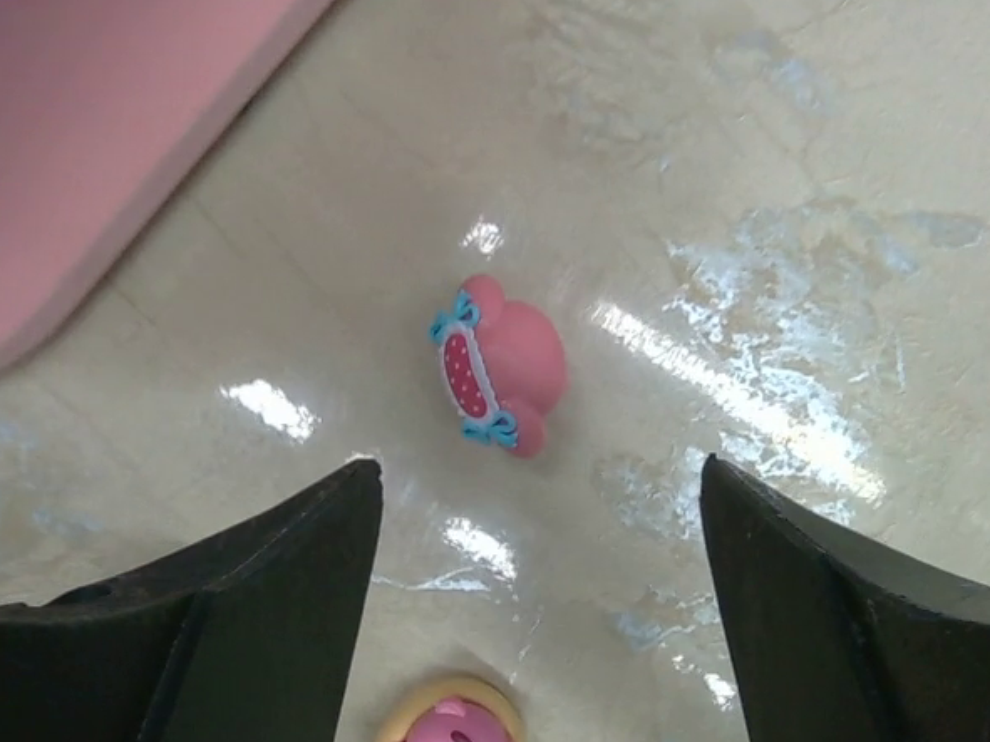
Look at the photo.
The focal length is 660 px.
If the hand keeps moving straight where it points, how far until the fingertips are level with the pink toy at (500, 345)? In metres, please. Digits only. 0.052
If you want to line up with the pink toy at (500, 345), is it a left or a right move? left
